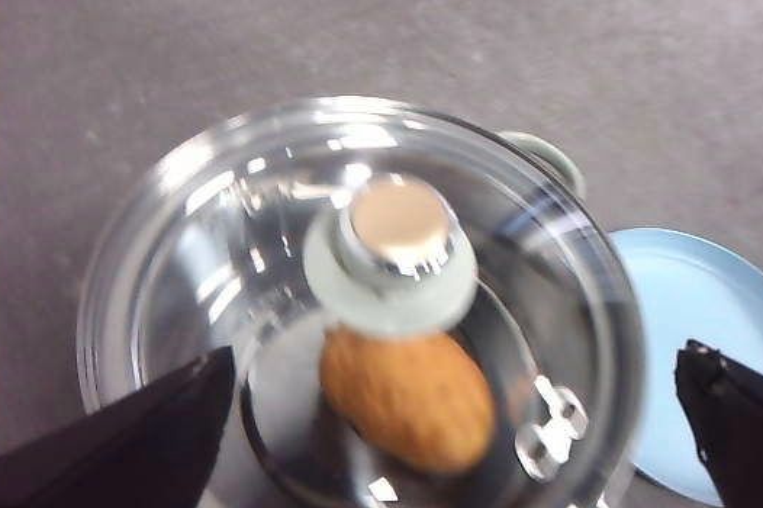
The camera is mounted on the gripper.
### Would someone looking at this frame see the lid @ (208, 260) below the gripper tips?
no

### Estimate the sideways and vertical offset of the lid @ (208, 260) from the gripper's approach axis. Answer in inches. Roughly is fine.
left by 5 inches; down by 2 inches

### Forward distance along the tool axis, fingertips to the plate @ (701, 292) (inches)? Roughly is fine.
14 inches

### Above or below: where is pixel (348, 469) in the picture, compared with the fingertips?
below

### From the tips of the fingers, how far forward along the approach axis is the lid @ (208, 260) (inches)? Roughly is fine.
7 inches

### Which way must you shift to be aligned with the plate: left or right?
right

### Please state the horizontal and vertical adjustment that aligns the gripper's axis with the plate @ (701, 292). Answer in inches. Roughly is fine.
right by 7 inches; down by 6 inches

